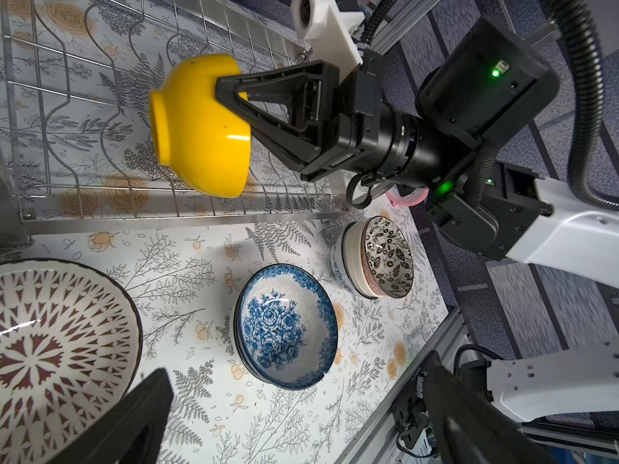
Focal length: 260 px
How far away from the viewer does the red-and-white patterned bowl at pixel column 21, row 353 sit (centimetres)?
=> About 17.3 cm.
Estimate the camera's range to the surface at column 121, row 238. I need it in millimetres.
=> Approximately 251 mm.
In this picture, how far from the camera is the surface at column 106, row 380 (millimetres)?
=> Somewhere near 185 mm.
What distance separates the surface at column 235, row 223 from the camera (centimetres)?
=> 34.3 cm or so.
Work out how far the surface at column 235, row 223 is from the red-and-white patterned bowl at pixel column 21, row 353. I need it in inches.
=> Roughly 8.6 in in a straight line.
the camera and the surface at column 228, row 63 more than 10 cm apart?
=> Yes
